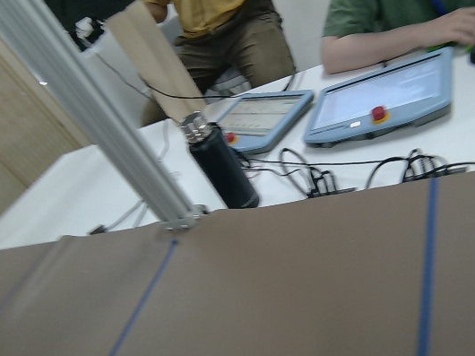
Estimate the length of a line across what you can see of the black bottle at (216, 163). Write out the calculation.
Real span ≈ 6.4 cm
Edge pixels: (204, 171), (234, 153)
Apparent span = √((234 − 204)² + (171 − 153)²) = 35 px
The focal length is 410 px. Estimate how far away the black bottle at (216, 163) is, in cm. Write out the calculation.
Depth = focal length × real span ÷ apparent span = 410 × 6.4 ÷ 35 = 75.0 cm
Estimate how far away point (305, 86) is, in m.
1.102
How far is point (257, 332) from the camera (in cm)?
46.0
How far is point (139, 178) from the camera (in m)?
0.629
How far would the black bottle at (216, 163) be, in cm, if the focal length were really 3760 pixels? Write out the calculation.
Depth = focal length × real span ÷ apparent span = 3760 × 6.4 ÷ 35 = 687.5 cm
